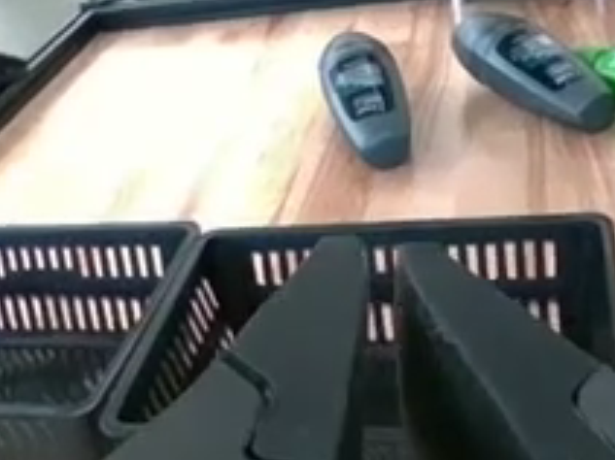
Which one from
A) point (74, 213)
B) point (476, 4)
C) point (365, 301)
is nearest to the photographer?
point (365, 301)

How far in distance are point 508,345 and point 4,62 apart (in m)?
0.677

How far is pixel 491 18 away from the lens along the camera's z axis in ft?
1.868

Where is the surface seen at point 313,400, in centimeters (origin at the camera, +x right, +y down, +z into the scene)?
(0.0, 1.2, 7.1)

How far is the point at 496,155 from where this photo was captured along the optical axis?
515 mm

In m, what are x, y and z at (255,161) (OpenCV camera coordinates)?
(-0.031, -0.042, 0.559)

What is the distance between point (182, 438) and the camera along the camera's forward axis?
0.214ft

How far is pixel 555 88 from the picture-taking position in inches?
20.40

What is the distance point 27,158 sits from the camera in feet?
2.033

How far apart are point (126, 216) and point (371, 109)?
0.149 meters

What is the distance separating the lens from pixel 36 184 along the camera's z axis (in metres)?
0.583

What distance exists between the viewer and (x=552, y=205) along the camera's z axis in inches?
18.18

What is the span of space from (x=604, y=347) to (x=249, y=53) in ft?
1.519

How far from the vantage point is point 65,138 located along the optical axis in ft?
2.095

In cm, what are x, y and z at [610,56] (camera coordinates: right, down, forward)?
(17.4, -10.0, 53.7)

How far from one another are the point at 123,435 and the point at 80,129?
15.24 inches

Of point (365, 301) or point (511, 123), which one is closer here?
point (365, 301)

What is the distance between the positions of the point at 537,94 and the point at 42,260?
28.0cm

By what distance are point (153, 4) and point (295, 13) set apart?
134mm

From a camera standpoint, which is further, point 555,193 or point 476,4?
point 476,4

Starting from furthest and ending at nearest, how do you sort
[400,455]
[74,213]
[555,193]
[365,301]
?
[74,213] > [555,193] > [400,455] > [365,301]

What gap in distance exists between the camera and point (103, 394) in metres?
0.313
